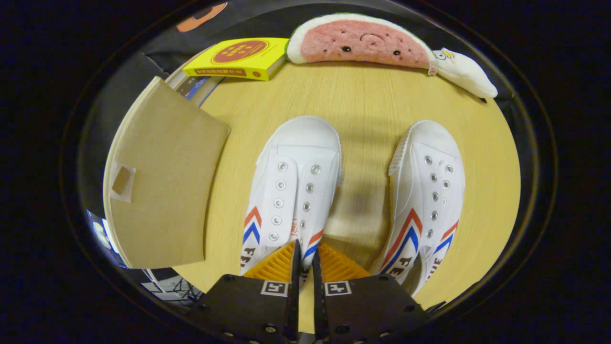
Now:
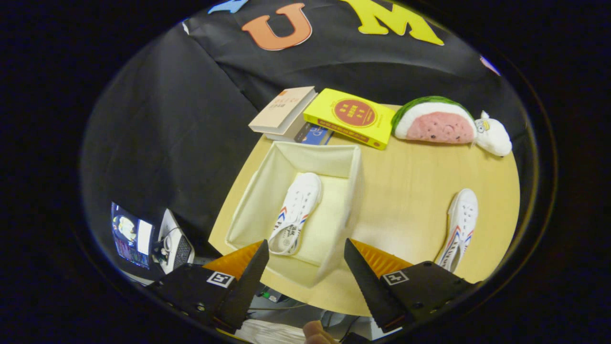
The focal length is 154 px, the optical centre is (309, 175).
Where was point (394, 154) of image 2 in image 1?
[283, 82]
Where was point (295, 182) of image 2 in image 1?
hidden
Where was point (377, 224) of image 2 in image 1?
[231, 194]
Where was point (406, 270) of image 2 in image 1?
on the gripper
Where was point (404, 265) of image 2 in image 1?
on the gripper
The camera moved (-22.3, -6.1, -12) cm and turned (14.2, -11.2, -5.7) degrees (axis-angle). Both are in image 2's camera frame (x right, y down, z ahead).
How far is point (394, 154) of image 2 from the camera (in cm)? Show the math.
In image 1: (283, 82)
Lens distortion: too large to triangulate
Estimated depth ~ 39.3 cm
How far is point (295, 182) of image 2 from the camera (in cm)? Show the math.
In image 1: hidden, so can't triangulate
Estimated depth ~ 40.5 cm
